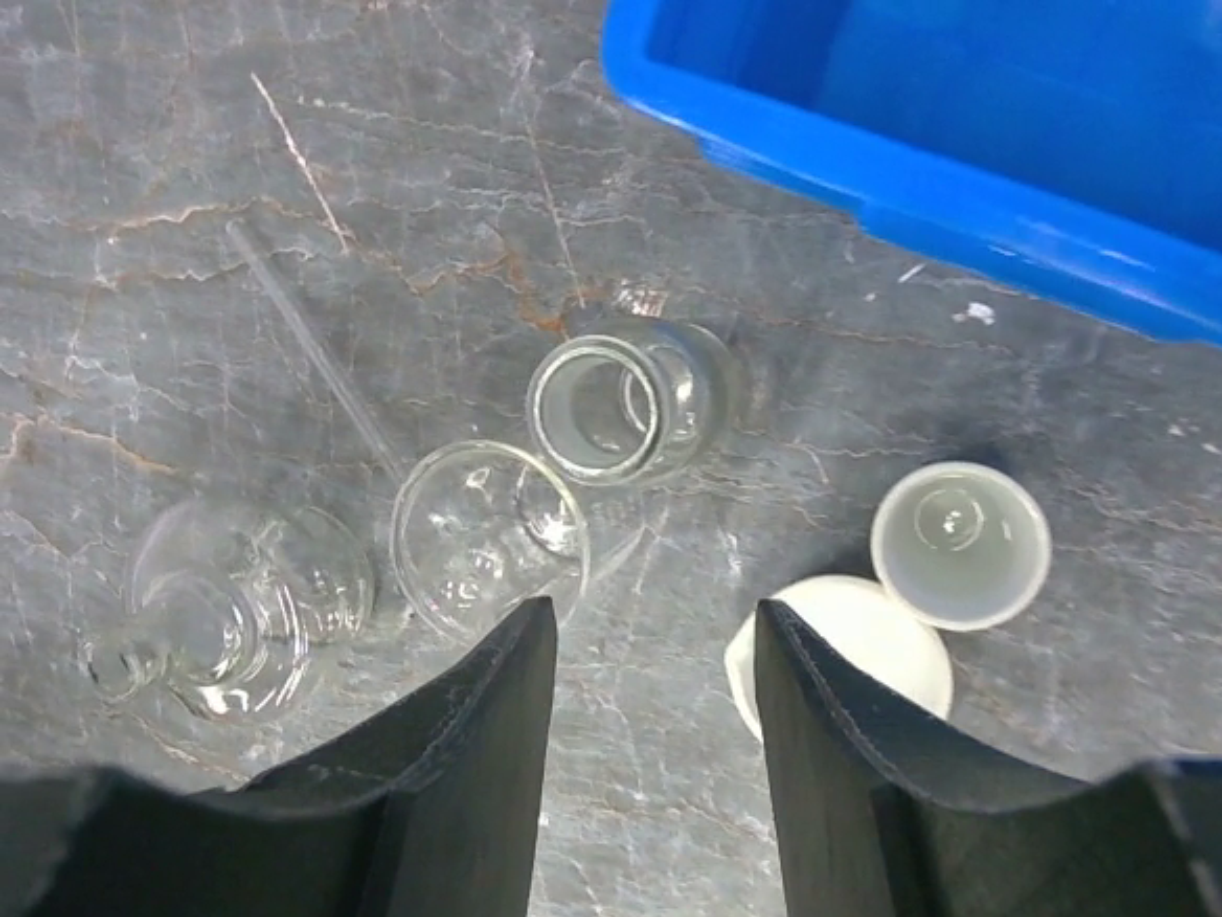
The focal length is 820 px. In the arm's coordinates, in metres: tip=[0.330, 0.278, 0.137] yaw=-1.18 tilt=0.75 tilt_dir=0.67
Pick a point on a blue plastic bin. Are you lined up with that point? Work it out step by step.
Blue plastic bin: pixel (1126, 158)
Spot straight below the gripper: (751, 514)
Error right in the image ≈ 0.102 m
Error up in the image ≈ 0.101 m
Image right, in the arm's axes = (cos(yaw), sin(yaw)) = (cos(-1.18), sin(-1.18)) = (0.381, -0.925)
Image up, in the arm's axes = (-sin(yaw), cos(yaw)) = (0.925, 0.381)
Move = error right × image right + error up × image up = 0.102 × (0.381, -0.925) + 0.101 × (0.925, 0.381) = (0.132, -0.056) m
New position = tip + move = (0.330, 0.278) + (0.132, -0.056) = (0.462, 0.222) m
Length of the move = √(0.132² + (-0.056)²) = 0.143 m
Lined up (within 0.02 m)? 0.143 ≥ 0.02, so no
